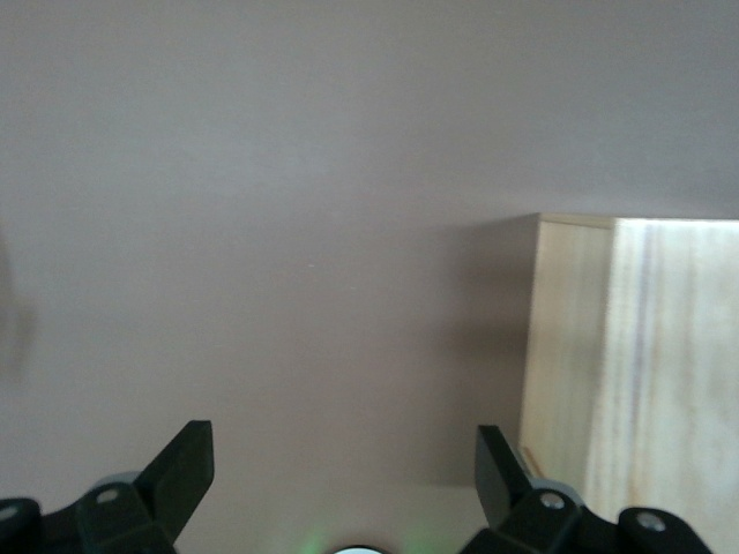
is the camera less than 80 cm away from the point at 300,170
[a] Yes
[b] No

[a] Yes

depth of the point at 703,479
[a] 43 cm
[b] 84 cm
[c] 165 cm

[a] 43 cm

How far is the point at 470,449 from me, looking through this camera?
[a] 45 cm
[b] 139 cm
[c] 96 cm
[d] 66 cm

[d] 66 cm

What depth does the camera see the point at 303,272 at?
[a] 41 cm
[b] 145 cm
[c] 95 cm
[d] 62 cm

[d] 62 cm

